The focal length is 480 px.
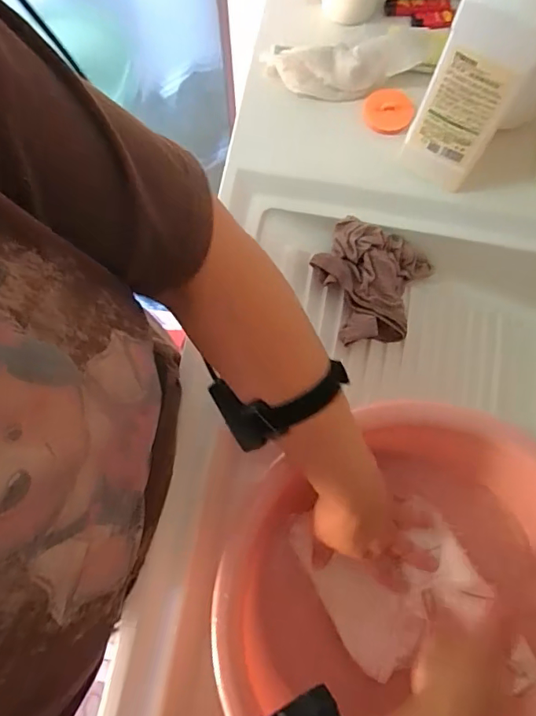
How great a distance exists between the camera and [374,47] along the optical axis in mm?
545

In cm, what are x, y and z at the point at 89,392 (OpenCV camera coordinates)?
(-8.8, 1.7, 23.8)

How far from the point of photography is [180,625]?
0.446m

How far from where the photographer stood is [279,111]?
0.590m

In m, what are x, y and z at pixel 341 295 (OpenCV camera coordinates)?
(0.081, -0.069, 0.533)

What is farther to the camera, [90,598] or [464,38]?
[464,38]

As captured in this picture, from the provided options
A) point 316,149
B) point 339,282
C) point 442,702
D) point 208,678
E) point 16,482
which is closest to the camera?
point 16,482

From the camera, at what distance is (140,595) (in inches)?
17.85

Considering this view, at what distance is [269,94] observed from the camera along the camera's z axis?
0.583 metres

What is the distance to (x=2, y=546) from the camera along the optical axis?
0.687 feet

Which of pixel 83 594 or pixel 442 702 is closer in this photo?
pixel 83 594

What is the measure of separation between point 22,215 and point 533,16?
391 millimetres

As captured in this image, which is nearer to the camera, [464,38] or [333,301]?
[464,38]

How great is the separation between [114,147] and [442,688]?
0.445 meters

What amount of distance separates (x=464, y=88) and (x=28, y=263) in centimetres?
39.9

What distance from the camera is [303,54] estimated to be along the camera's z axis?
1.785 feet

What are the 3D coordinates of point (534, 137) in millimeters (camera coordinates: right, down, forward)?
(335, -277, 608)

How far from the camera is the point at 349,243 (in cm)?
53.7

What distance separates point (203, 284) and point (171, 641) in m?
0.330

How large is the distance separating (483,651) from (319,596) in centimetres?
15.7

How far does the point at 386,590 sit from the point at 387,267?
1.146 ft

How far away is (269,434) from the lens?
0.381m

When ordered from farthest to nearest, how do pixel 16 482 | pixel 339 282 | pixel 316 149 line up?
pixel 316 149
pixel 339 282
pixel 16 482
